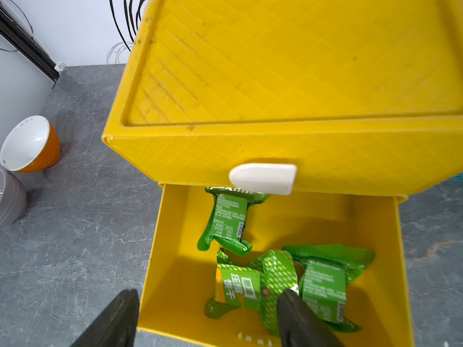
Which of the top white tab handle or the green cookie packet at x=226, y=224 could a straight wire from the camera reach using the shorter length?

the top white tab handle

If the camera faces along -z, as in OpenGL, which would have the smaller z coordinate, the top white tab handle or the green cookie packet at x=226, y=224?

the green cookie packet

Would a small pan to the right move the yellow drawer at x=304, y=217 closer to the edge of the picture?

no

